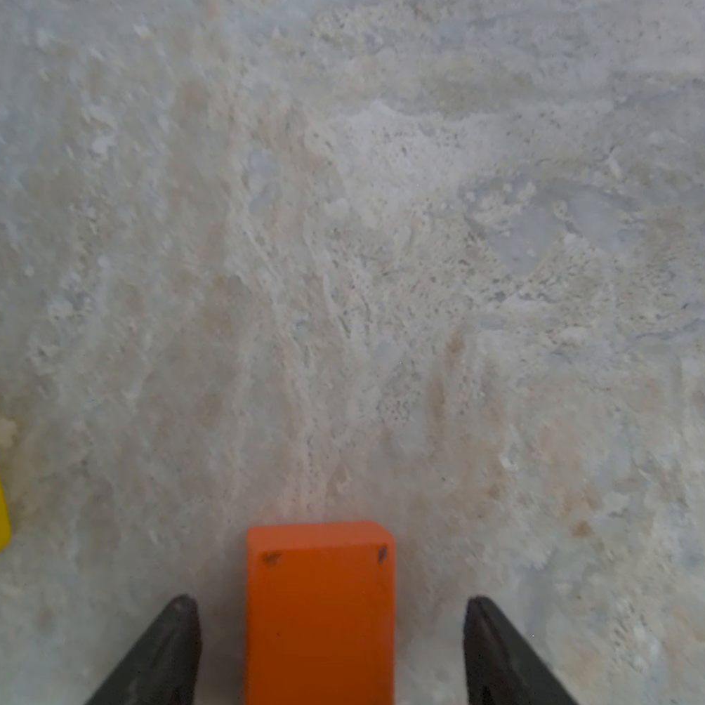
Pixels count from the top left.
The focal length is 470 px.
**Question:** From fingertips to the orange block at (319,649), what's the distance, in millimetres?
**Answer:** Around 7 mm to the orange block at (319,649).

